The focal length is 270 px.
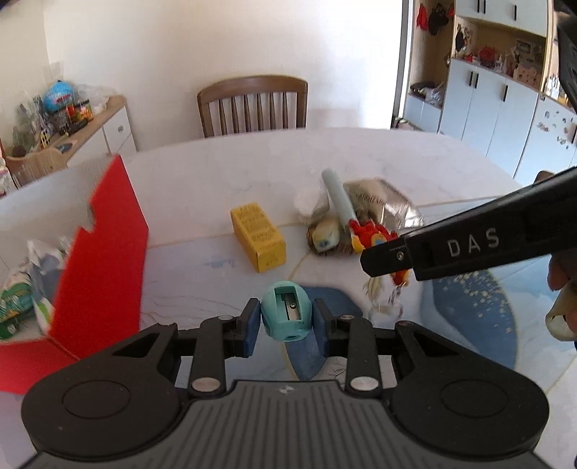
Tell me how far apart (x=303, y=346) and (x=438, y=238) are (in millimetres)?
151

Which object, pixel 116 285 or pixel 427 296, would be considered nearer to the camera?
pixel 116 285

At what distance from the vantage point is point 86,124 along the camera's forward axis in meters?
0.686

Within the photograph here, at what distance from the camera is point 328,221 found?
270mm

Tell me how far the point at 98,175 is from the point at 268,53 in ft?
3.312

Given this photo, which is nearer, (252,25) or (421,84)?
(252,25)

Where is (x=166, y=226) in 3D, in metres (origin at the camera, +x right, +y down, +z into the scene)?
(-0.148, -0.018, 0.314)

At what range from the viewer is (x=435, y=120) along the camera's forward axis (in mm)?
2223

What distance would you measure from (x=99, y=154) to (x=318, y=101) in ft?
3.112

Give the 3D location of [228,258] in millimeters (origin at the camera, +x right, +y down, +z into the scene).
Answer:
(-58, 18, 274)

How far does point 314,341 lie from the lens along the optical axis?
0.675 feet

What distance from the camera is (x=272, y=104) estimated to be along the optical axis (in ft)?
3.406

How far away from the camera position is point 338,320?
106 millimetres

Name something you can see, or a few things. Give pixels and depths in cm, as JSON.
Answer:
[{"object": "teal pencil sharpener", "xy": [286, 314], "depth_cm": 14.2}, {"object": "table", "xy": [415, 162], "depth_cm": 43.7}]

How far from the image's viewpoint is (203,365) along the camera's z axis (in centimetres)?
6.8

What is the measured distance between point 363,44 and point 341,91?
0.270m

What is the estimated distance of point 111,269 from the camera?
181 millimetres

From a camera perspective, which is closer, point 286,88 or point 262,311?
point 262,311
